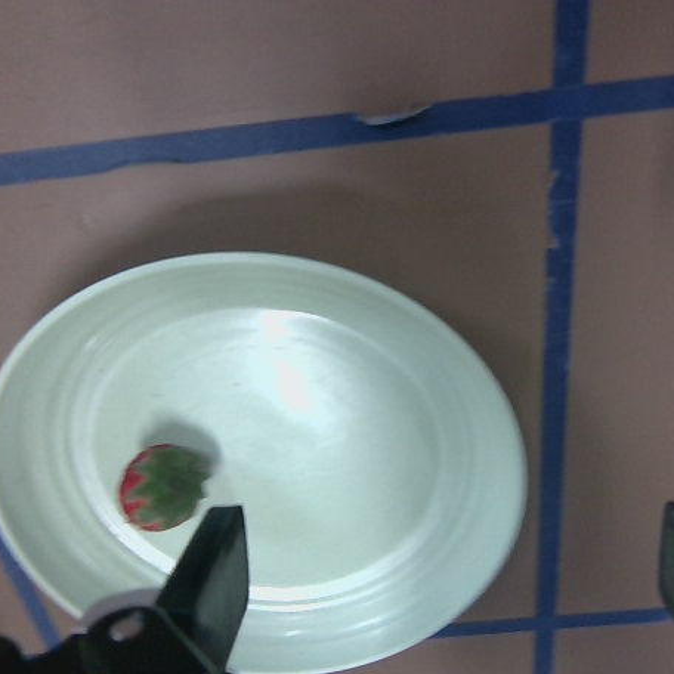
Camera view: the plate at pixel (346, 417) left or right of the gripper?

Left.

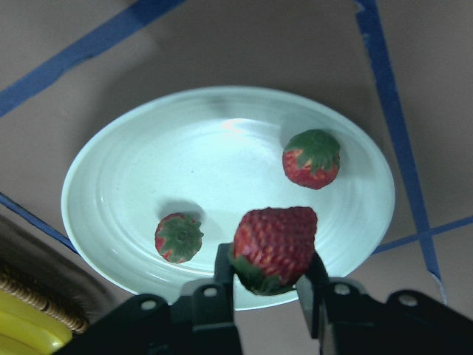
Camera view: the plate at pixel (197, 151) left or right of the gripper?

Left.

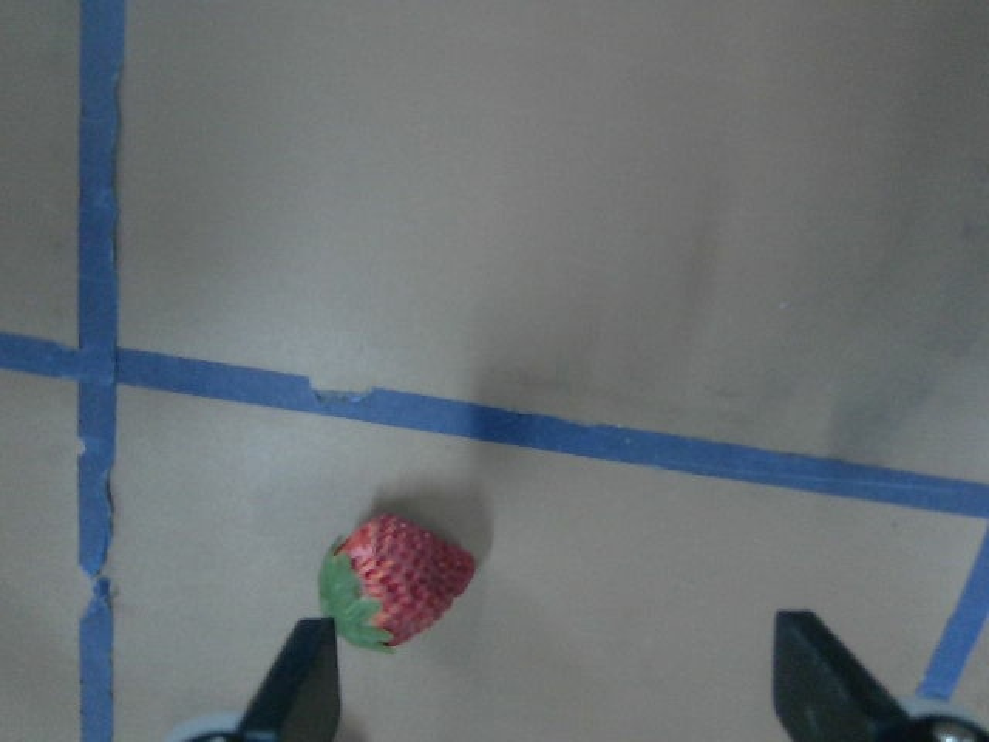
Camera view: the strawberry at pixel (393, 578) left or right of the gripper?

Left.

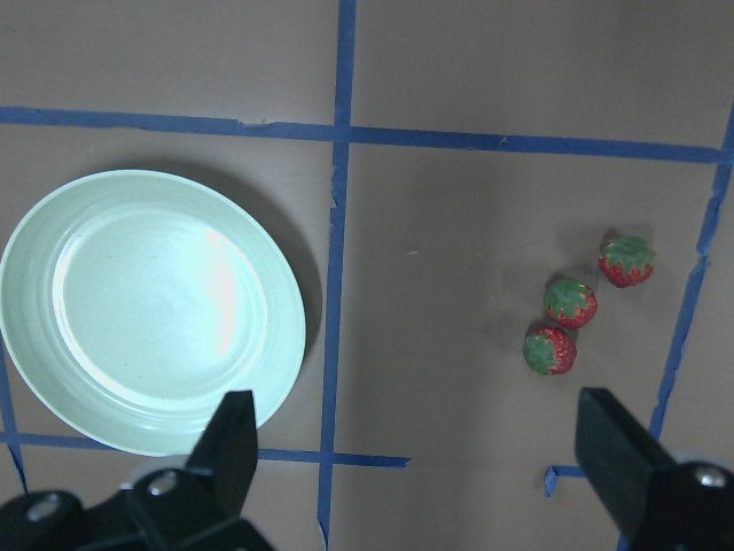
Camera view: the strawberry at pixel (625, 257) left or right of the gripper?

Right.

